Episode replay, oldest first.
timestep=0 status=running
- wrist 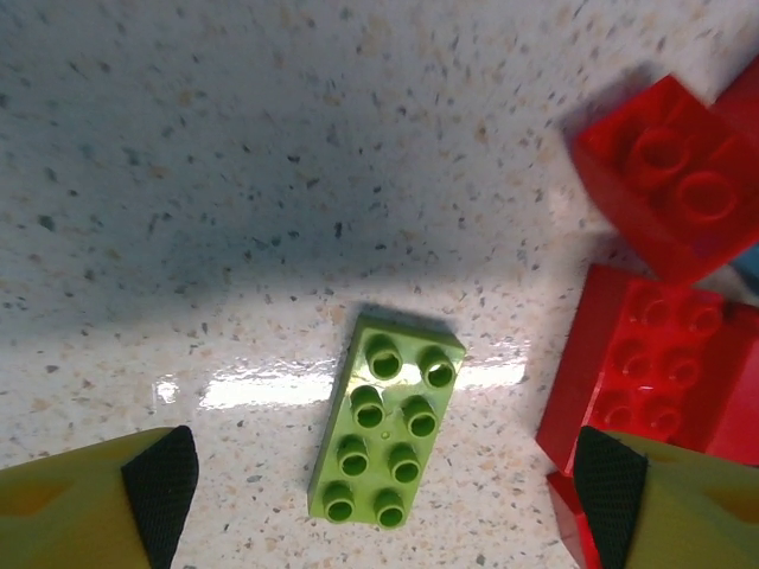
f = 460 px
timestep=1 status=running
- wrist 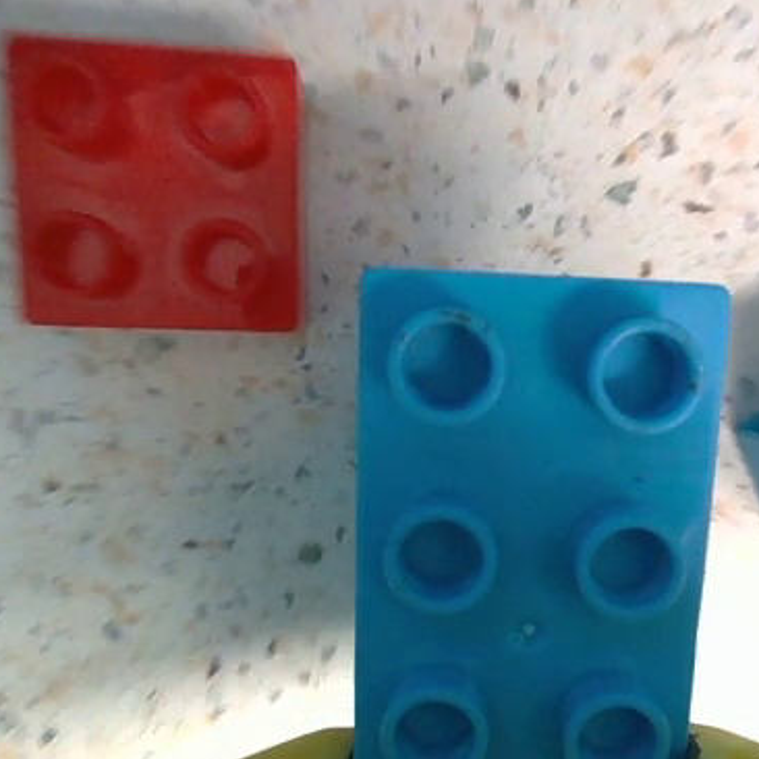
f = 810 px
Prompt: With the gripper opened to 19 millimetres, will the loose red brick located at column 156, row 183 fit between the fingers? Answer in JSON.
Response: {"value": false}

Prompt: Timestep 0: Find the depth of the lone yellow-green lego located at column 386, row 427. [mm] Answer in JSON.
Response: {"value_mm": 136}

